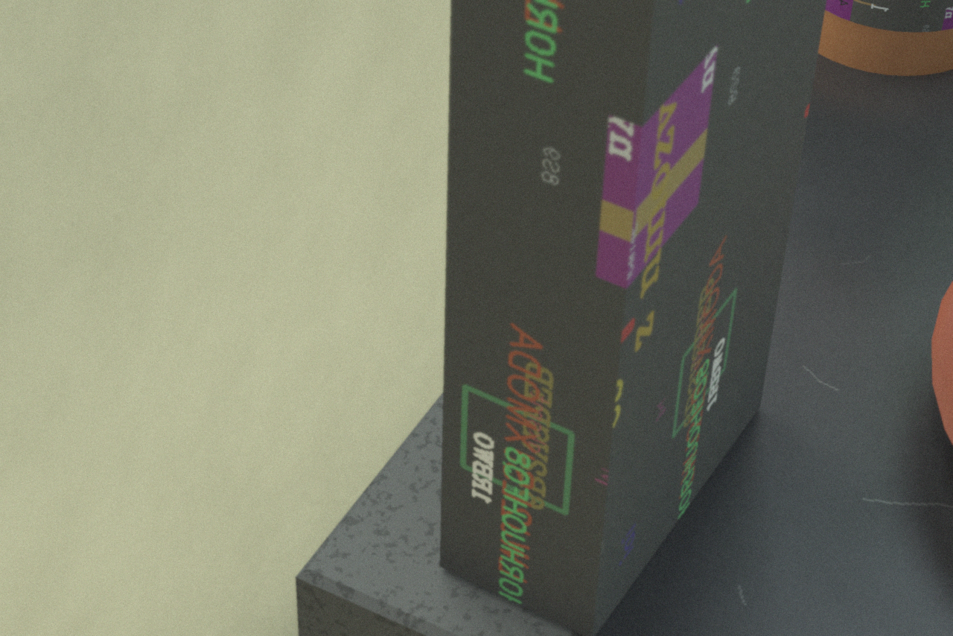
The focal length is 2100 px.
Prompt: Tell me how far into the scene pixel (x=658, y=630) sits, measured from the camera. Round it. Answer in a sentence.
Response: I'd say 18 inches.

Prompt: Based on this photo, what's the distance between pixel (x=634, y=261) and pixel (x=206, y=304)? Round it. Tell me briefly.
Response: About 24 inches.

Prompt: Between pixel (x=599, y=79) and pixel (x=658, y=630), how far is it? Round it. Answer in a sentence.
Response: They're about 6 inches apart.

Prompt: How much deeper does pixel (x=344, y=441) sit in the image than pixel (x=563, y=440)? Round it. Tell me briefly.
Response: Roughly 30 inches.

Prompt: Hey, which is nearer the camera, pixel (x=444, y=112) or pixel (x=634, y=261)? Answer in a sentence.
Response: Pixel (x=634, y=261) is closer to the camera.

Prompt: dist pixel (x=344, y=441) to pixel (x=563, y=440)? Round it. Answer in a sentence.
Response: It's about 31 inches.

Prompt: If I'm looking through this camera, how far away is pixel (x=206, y=304)? Round it. Answer in a sentence.
Response: Its depth is about 38 inches.

